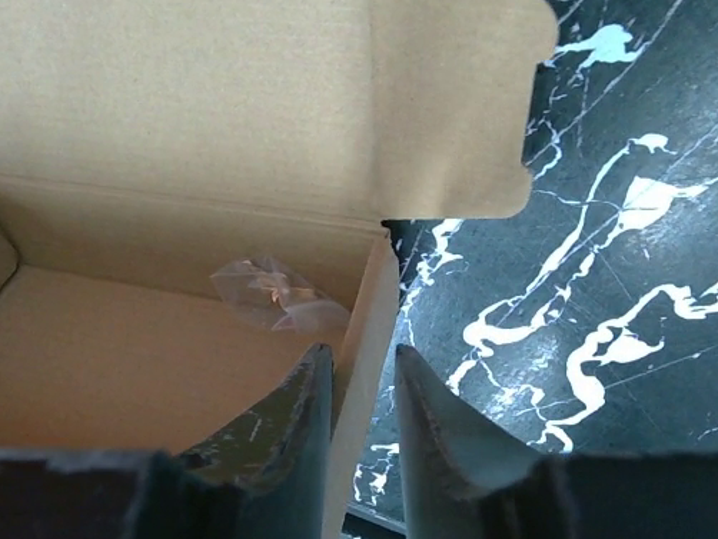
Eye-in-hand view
Compute the depth of pixel (153, 249) in camera coordinates. (Unit: cm) Leave out the unit. 22.6
Which is at a greater distance from the camera, pixel (223, 463) or pixel (113, 356)? pixel (113, 356)
Is pixel (149, 371) further back in the scene than pixel (595, 235)? (Y/N) Y.
Range to pixel (325, 262) in cm? Leave out the unit. 20.3
i need the depth for pixel (558, 320)
(Unit: cm) Leave out the unit. 19.8
How far does pixel (149, 371) sit from pixel (558, 320) in cm? Leave out the unit. 15.6
